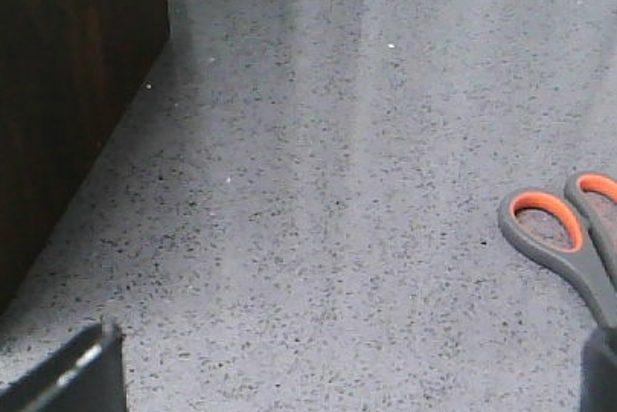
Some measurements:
Mirror this picture across its horizontal midline: is the orange-and-grey-handled scissors now left or right of centre?
=> Right.
Does dragging the orange-and-grey-handled scissors leftward take it away from the middle of the image?
=> No.
If you stood in front of the camera looking at it, would the pulled-out dark brown wooden drawer at (20, 20) be on your right?
=> Yes.
